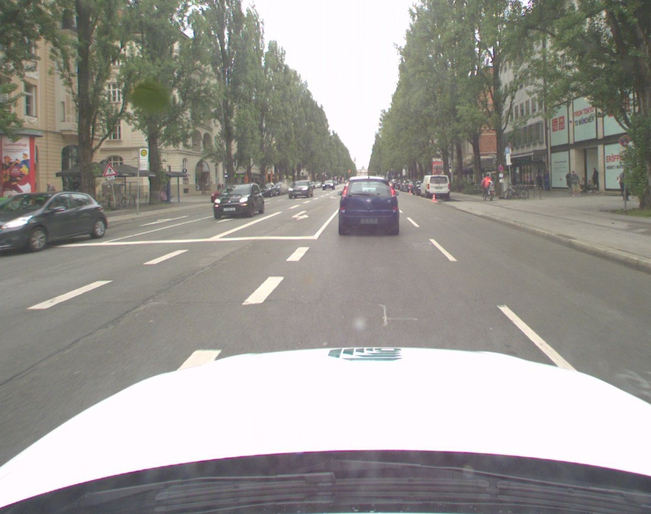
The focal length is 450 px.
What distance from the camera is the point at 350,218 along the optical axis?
1149cm

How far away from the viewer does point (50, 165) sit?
3447cm

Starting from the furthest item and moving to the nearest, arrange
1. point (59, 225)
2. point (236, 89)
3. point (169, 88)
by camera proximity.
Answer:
point (236, 89), point (169, 88), point (59, 225)

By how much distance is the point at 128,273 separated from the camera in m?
8.14

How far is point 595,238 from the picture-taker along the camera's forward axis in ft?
33.4

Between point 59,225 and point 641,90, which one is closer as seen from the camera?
point 59,225

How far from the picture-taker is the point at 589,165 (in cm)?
3428

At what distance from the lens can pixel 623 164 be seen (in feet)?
49.6

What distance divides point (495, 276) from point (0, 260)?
1052 cm

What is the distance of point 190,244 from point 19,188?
1540 centimetres

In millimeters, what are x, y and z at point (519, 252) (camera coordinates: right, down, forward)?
(4003, -94, 9071)

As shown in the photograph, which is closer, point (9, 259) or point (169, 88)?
point (9, 259)

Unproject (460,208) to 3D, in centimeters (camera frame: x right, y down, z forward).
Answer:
(679, -237, 2193)

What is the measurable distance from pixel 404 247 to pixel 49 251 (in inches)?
347

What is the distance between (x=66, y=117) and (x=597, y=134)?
1593 inches

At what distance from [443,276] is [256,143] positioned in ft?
204

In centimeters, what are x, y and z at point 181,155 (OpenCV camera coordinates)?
(-1737, -1226, 5450)

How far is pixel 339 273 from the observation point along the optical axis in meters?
7.52

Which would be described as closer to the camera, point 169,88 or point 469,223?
point 469,223

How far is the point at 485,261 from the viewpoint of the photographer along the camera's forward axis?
327 inches

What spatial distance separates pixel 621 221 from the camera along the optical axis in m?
13.5

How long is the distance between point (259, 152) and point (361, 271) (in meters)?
58.2

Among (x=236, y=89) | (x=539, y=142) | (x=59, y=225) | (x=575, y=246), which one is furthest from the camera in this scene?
(x=236, y=89)
